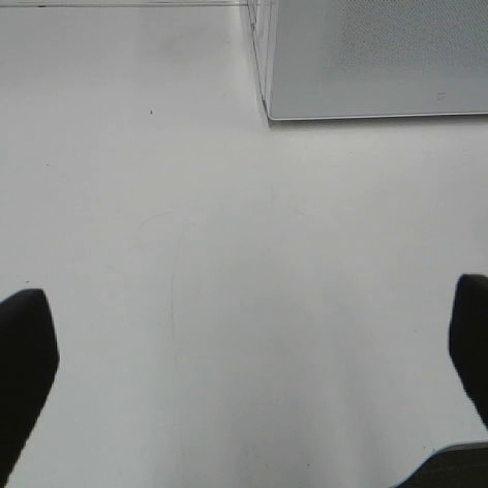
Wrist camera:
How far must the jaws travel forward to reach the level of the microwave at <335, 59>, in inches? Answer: 16.7 inches.
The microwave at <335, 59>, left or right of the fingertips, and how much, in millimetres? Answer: It comes to 85 millimetres to the right.
